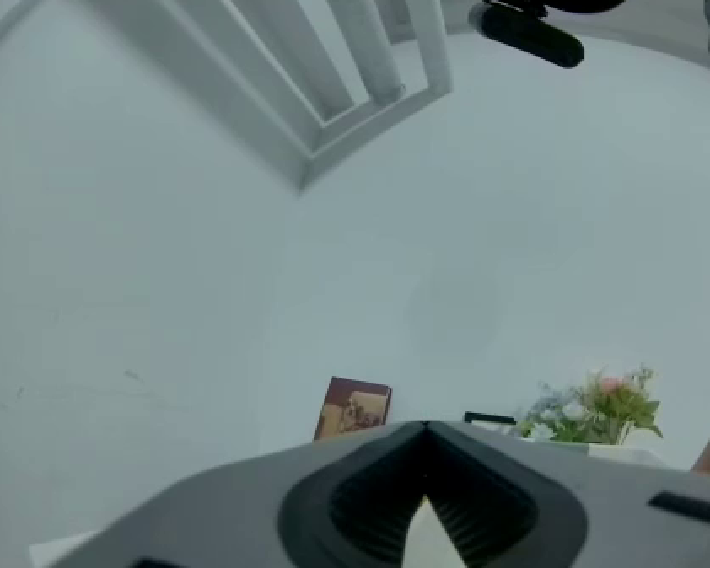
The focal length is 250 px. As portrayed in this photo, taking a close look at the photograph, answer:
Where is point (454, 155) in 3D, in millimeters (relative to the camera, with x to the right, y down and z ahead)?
(248, -347, 604)

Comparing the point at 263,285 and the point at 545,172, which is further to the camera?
the point at 263,285

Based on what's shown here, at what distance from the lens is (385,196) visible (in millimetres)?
662

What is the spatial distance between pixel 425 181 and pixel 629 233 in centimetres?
51.7

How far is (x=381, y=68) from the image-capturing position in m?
0.65

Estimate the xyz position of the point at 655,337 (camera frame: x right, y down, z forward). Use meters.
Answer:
(0.596, 0.104, 0.283)

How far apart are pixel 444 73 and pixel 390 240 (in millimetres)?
548

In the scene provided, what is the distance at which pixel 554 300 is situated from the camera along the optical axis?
413mm

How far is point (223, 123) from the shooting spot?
1.783ft

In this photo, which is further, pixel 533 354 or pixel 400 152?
pixel 400 152

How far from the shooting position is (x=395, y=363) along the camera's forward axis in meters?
0.54

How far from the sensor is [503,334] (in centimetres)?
44.7

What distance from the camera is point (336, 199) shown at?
73.2cm

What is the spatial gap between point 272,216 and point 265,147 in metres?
0.19

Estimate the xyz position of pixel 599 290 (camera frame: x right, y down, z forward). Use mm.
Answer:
(493, 7, 369)

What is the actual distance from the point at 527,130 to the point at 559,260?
0.39m

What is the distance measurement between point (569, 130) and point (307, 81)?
0.81m

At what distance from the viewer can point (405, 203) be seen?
629 mm

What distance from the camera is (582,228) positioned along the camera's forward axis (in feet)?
1.35

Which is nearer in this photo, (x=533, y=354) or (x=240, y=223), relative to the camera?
(x=533, y=354)

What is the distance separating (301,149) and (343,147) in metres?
0.14
